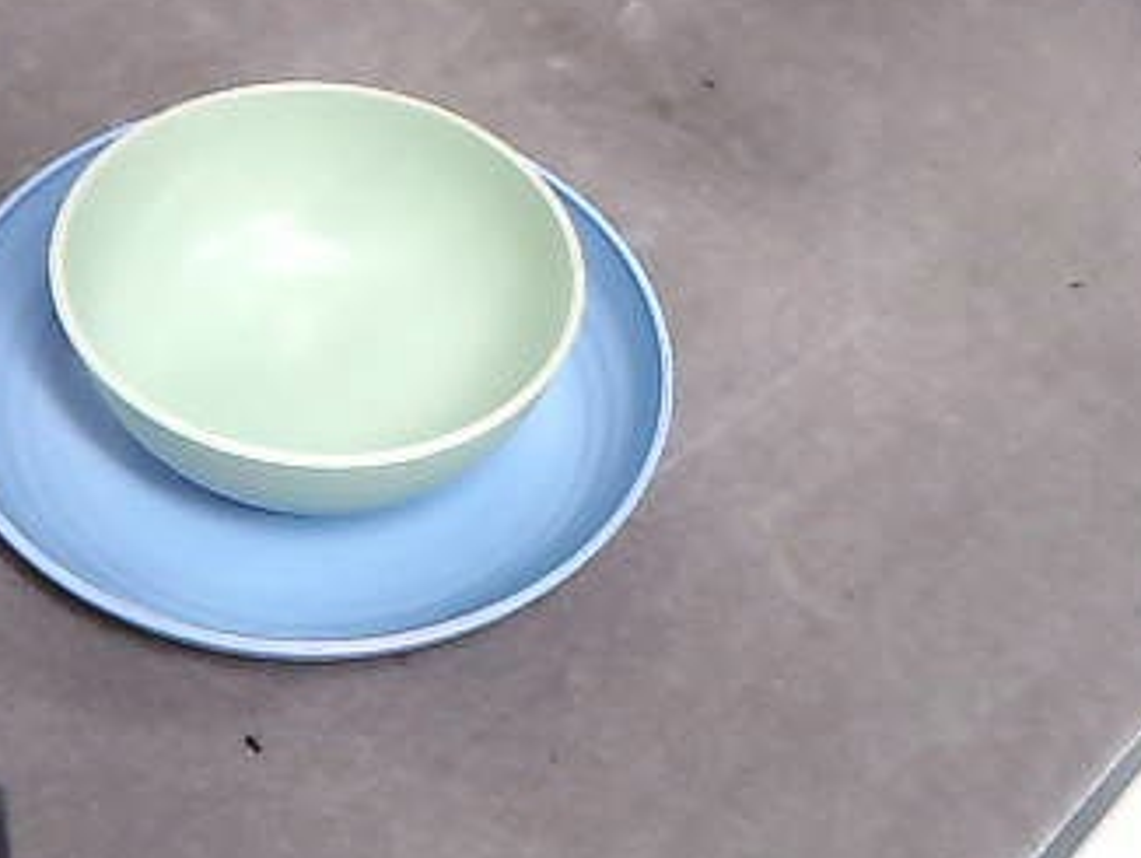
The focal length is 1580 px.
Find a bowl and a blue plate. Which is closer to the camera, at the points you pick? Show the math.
Bowl: at (313, 278), depth ≈ 46.6 cm
Blue plate: at (204, 569), depth ≈ 41.1 cm
Comparison: 41.1 < 46.6
Closer: blue plate
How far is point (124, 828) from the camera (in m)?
0.372
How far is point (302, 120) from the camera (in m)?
0.448
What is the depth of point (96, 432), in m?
0.431
